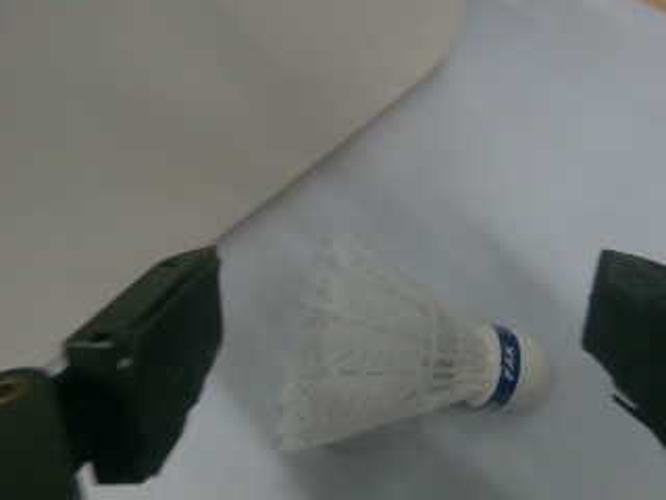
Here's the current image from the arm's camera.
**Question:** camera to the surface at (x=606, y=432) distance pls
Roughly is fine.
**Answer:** It's 143 millimeters away.

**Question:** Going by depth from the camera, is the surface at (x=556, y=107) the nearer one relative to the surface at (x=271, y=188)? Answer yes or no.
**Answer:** No.

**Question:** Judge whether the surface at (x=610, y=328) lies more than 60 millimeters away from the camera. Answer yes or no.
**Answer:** Yes.

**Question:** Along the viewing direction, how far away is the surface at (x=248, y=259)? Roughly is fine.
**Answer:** I'd say 174 millimeters.

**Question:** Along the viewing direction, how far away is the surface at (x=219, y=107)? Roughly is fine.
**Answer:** Somewhere near 117 millimeters.

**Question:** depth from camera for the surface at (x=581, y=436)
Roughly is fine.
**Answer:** Somewhere near 143 millimeters.

